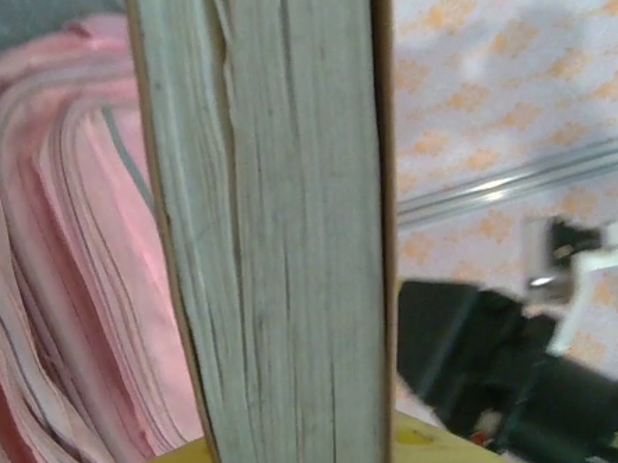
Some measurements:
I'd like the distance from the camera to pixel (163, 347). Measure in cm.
28.6
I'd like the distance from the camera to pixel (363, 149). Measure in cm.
4.6
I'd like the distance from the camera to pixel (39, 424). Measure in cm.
22.0
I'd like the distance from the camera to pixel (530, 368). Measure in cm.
23.2
